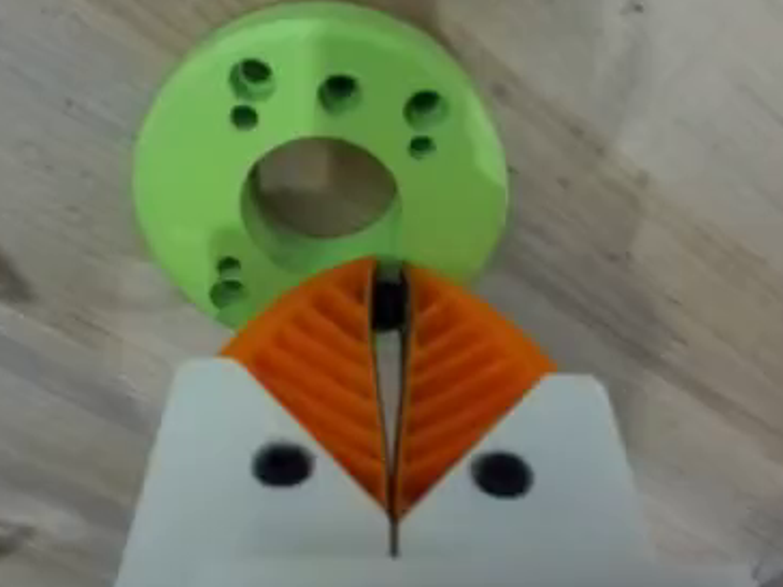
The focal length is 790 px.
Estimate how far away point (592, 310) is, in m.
0.23
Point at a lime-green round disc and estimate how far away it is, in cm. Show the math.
Pixel: (312, 69)
Opposite edges: (134, 189), (489, 120)
Span in pixels = sqrt((489 - 134)**2 + (189 - 120)**2) = 362 px
Real span ~ 8.5 cm
Depth = focal length * real span / span in pixels = 790 * 8.5 / 362 = 18.5 cm
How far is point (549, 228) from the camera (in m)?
0.22
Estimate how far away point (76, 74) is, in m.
0.19
